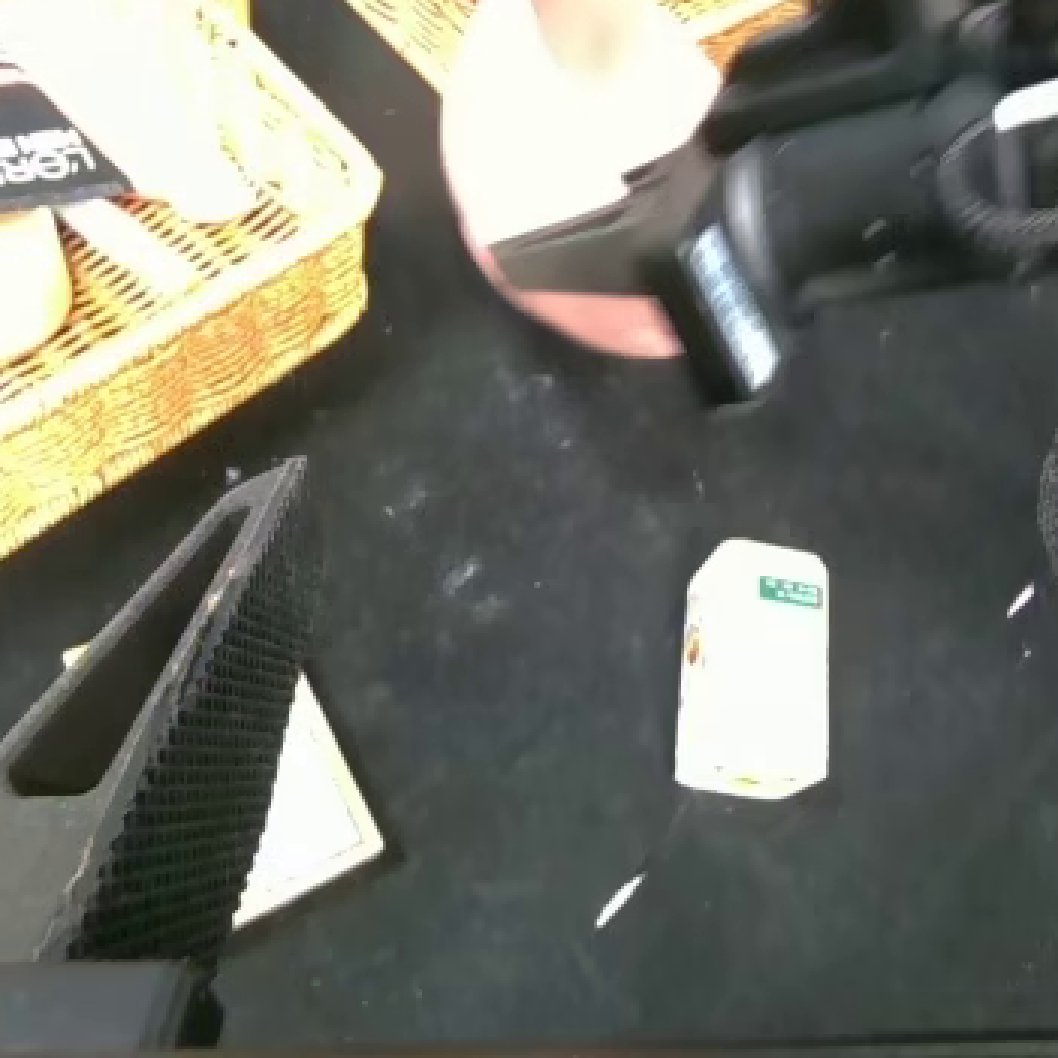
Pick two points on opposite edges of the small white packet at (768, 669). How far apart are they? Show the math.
Real size ~ 5.0 cm
Edge pixels: (682, 669), (827, 669)
Size in the image = 827 - 682 = 145 px
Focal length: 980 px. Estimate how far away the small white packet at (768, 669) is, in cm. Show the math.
Distance = focal length * real size / size in the image = 980 * 5.0 / 145 = 33.8 cm
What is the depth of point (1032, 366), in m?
0.475
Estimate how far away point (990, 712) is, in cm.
38.4
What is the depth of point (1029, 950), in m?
0.343
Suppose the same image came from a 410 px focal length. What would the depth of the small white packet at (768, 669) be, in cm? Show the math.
Distance = focal length * real size / size in the image = 410 * 5.0 / 145 = 14.1 cm
